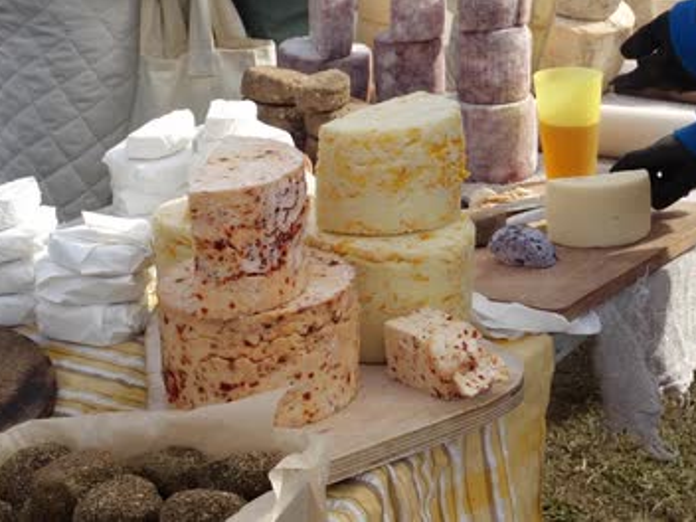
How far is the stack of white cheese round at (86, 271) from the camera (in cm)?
175.6
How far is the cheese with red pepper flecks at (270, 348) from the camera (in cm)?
151.3
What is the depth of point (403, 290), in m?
1.71
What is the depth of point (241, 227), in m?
1.46
